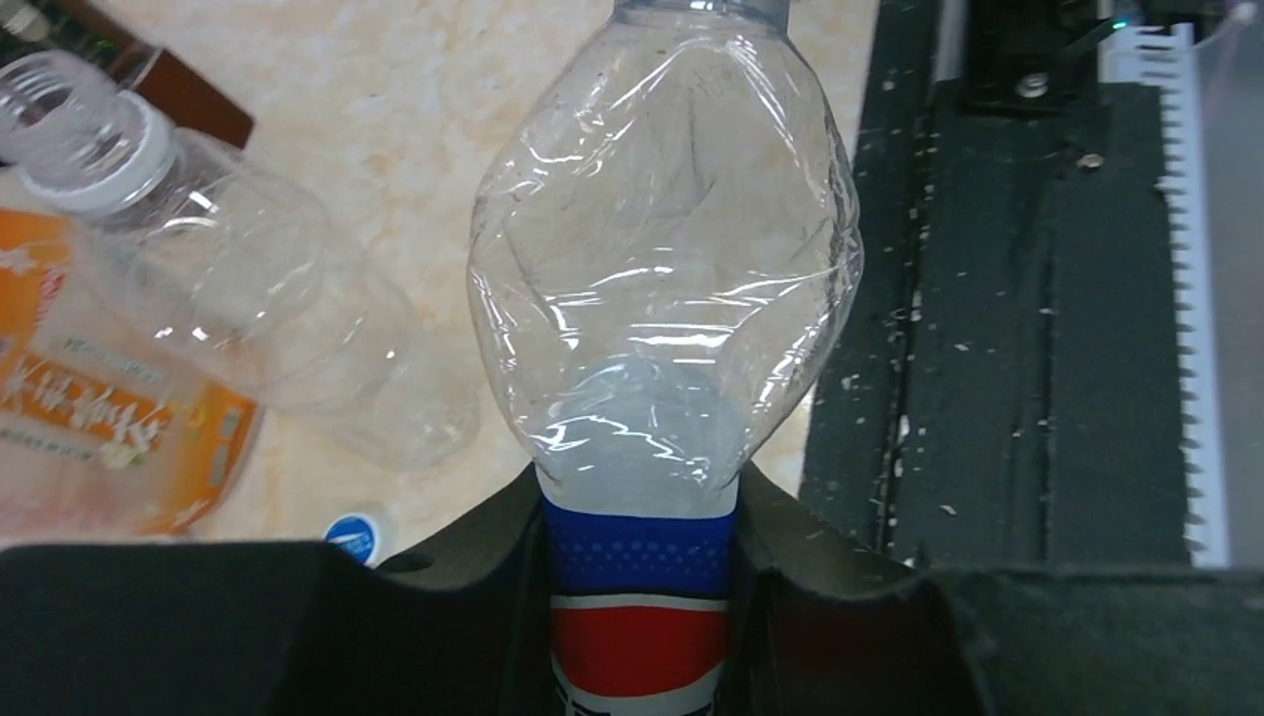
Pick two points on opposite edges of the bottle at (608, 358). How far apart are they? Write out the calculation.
Actual size ~ 5.1 cm
Endpoints: (483, 358), (825, 358)
Apparent size = 825 - 483 = 342 px
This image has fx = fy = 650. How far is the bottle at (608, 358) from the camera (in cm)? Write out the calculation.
Distance = focal length * actual size / apparent size = 650 * 5.1 / 342 = 9.7 cm
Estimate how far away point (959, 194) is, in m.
0.33
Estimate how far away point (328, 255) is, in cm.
19.1
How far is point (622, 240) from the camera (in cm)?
9.4
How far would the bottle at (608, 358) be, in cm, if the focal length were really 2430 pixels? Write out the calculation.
Distance = focal length * actual size / apparent size = 2430 * 5.1 / 342 = 36.2 cm
